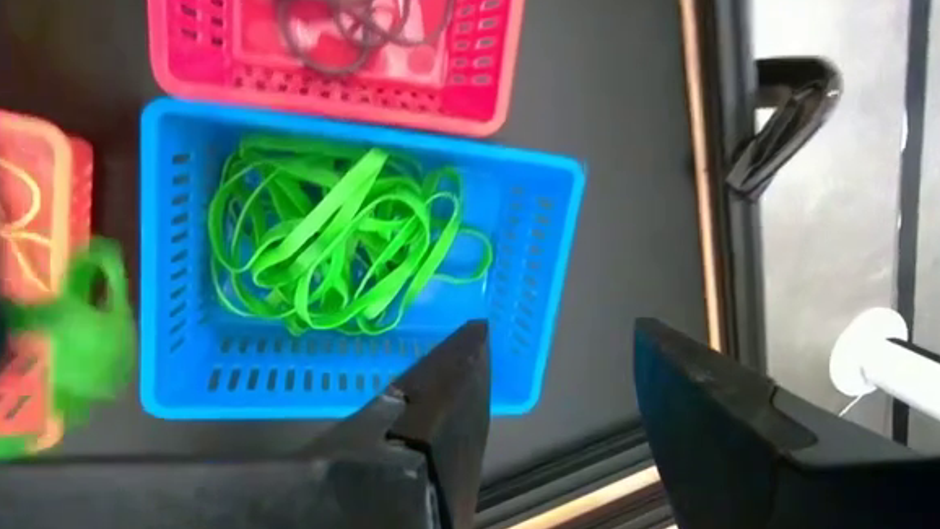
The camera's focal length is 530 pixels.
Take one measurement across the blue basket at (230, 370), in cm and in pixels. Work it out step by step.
True span ≈ 15.2 cm
Edges: (142, 259), (567, 263)
Span in the image = √((567 - 142)² + (263 - 259)²) = 425 px
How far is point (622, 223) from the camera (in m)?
0.290
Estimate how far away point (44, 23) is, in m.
0.194
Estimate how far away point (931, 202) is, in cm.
150.9
